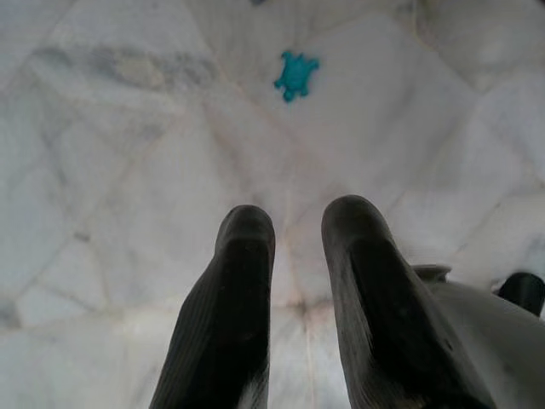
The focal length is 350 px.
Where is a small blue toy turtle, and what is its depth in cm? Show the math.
Location: (298, 68)
Edges: (289, 102), (302, 54)
Span in the image = sqrt((302 - 289)**2 + (102 - 54)**2) = 50 px
Real span ~ 9.1 cm
Distance = focal length * real span / span in the image = 350 * 9.1 / 50 = 63.7 cm
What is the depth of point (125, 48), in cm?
68.1
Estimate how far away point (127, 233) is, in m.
0.696
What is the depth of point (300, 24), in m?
0.646
